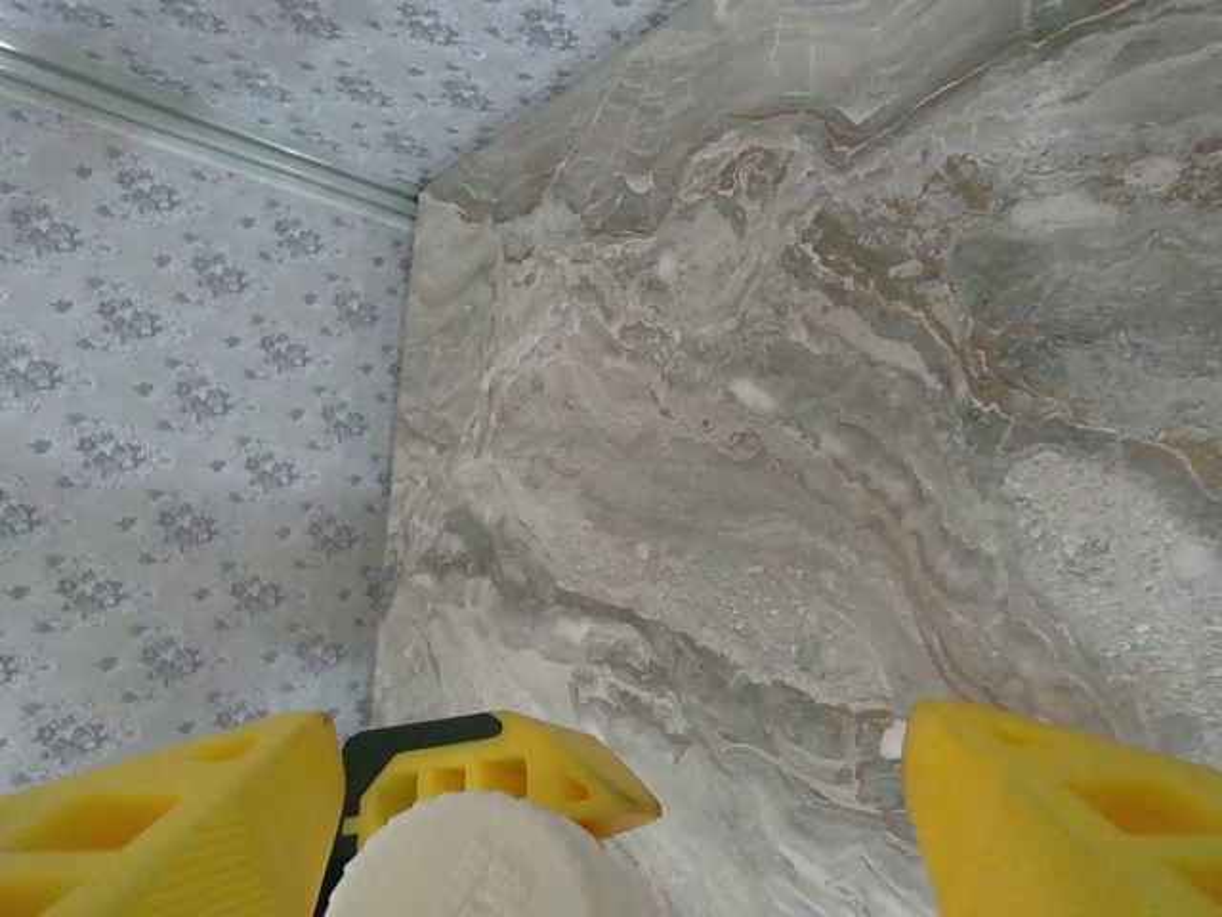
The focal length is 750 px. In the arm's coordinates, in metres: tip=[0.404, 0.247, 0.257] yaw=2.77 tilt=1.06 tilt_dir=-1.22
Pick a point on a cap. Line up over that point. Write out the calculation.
Cap: at (478, 860)
Going straight down, the gripper lands at: (1181, 686)
Error right in the image ≈ -0.025 m
Error up in the image ≈ -0.017 m
Image right, in the arm's axes = (cos(yaw), sin(yaw)) = (cos(2.77), sin(2.77)) = (-0.932, 0.363)
Image up, in the arm's axes = (-sin(yaw), cos(yaw)) = (-0.363, -0.932)
Move = error right * image right + error up * image up = -0.025 * (-0.932, 0.363) + (-0.017) * (-0.363, -0.932) = (0.029, 0.007) m
Goal = tip + move = (0.404, 0.247) + (0.029, 0.007) = (0.433, 0.254) m
Distance to move = sqrt(0.029^2 + 0.007^2) = 0.030 m
Lined up to begin with (within 0.02 m)? 0.030 >= 0.02, so no
